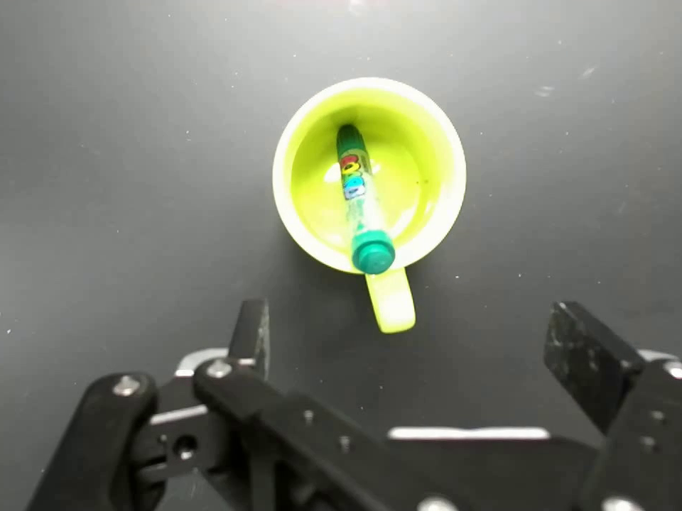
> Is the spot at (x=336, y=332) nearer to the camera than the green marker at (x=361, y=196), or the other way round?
The green marker at (x=361, y=196)
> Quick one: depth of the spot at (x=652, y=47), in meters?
~0.329 meters
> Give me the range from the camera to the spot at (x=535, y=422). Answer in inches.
~13.4 inches
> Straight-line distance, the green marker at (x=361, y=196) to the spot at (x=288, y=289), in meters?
~0.107 meters
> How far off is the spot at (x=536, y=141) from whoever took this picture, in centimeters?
~33.1 centimeters
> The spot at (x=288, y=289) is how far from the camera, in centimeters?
~33.3 centimeters
